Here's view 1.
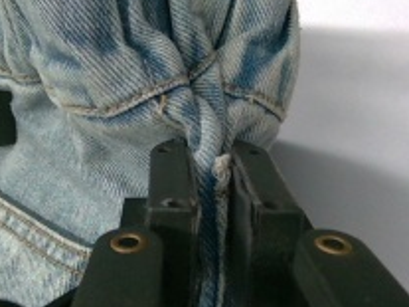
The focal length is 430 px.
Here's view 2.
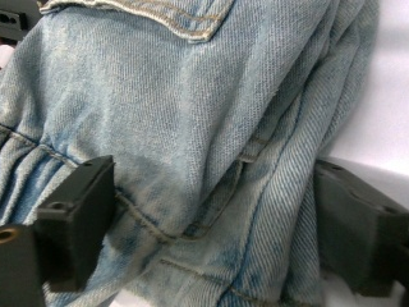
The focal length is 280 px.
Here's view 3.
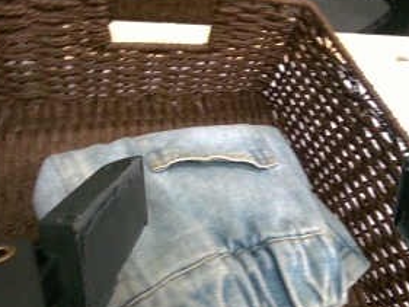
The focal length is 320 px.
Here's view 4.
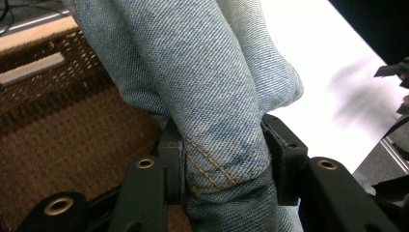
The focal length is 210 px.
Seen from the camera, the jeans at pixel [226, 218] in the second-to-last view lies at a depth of 0.189 metres.
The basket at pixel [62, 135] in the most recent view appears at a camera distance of 0.327 metres.
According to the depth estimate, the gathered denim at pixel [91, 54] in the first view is 0.106 metres from the camera.
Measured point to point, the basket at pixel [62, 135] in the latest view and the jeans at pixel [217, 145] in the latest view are 0.341 metres apart.
